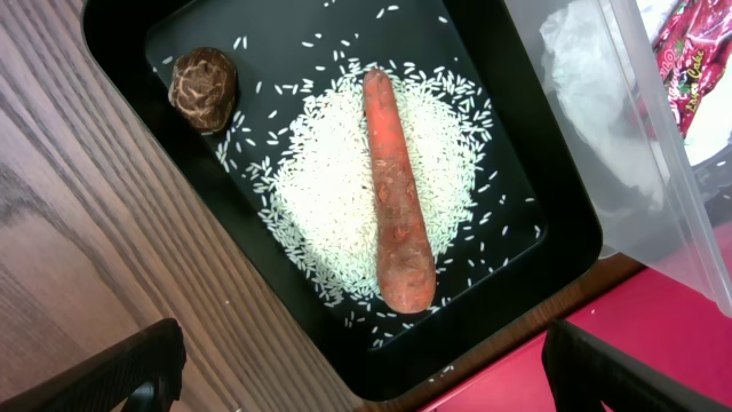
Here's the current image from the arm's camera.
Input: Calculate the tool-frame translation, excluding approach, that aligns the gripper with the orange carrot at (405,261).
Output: Right 0.023 metres; down 0.052 metres.
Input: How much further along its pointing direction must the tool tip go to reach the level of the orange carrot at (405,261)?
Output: 0.111 metres.
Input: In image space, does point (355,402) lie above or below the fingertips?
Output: Below.
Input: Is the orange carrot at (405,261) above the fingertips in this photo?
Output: Yes.
